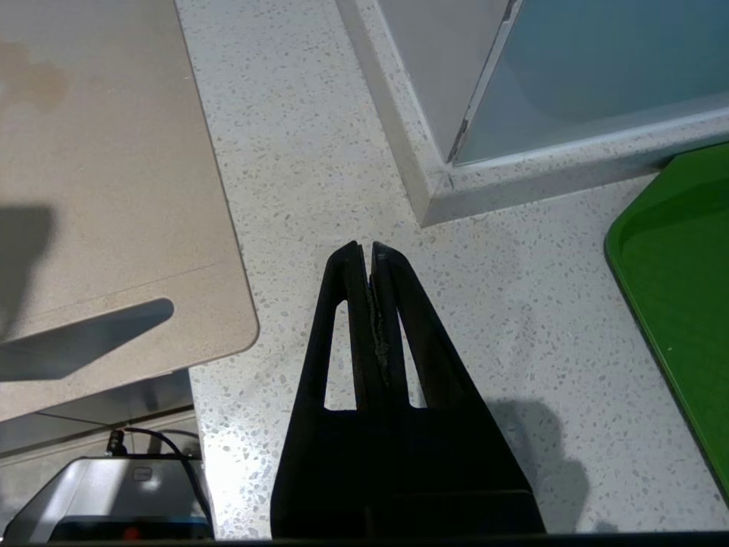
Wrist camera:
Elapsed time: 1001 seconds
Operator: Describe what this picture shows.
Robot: A black two-fingered gripper points over a pale speckled counter, with a beige board with a cut-out handle on the left and part of a green tray on the right.
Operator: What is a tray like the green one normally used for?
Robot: Carrying or holding items
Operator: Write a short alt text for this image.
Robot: A black gripper above a speckled counter between a beige board and a green tray.
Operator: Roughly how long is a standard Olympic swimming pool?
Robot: An Olympic swimming pool is 50 metres long.
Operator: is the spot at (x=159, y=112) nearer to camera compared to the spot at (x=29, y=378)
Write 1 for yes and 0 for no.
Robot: 0
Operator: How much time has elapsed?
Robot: The elapsed time is 1001 seconds.
